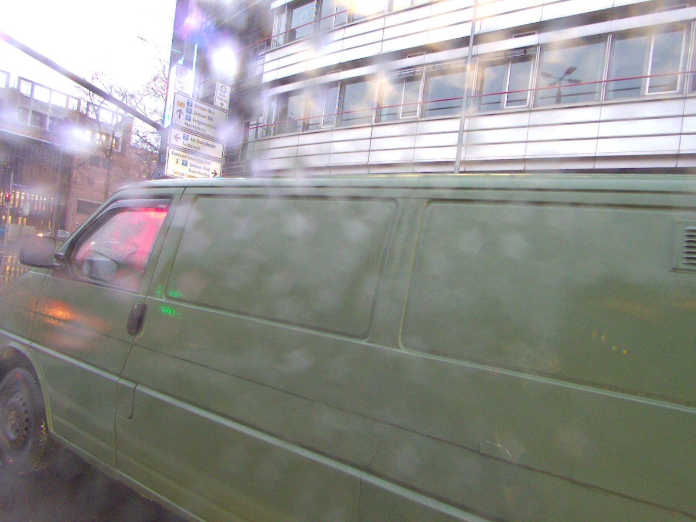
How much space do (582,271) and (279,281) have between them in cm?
109

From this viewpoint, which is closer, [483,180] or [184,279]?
[483,180]

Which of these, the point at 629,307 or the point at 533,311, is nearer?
the point at 629,307

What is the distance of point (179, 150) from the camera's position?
1543 cm

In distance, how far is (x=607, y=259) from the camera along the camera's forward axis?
1.17m

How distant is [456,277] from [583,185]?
0.46 metres

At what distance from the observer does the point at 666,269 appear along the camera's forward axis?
3.92 ft

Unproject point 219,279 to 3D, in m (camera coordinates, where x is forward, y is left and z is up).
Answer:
(1.89, 0.57, -0.08)

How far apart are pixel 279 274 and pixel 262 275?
6cm

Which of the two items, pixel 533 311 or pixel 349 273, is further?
pixel 349 273

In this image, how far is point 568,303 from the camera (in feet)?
3.80

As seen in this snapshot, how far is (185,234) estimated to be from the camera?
2.08m

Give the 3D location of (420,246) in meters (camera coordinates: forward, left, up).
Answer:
(1.39, -0.23, 0.04)

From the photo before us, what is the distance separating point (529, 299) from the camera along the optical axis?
119 cm

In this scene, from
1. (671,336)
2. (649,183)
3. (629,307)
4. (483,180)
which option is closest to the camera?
(671,336)

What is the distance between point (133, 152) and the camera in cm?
1495

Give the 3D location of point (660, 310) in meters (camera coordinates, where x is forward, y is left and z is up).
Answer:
(1.09, -0.79, -0.12)

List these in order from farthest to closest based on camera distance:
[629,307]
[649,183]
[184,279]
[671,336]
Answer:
[184,279]
[649,183]
[629,307]
[671,336]

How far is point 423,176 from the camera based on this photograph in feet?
5.49

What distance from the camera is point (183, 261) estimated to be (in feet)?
6.70

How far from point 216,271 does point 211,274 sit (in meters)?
0.04

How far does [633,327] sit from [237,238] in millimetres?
1514

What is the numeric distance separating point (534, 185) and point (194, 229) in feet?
5.01
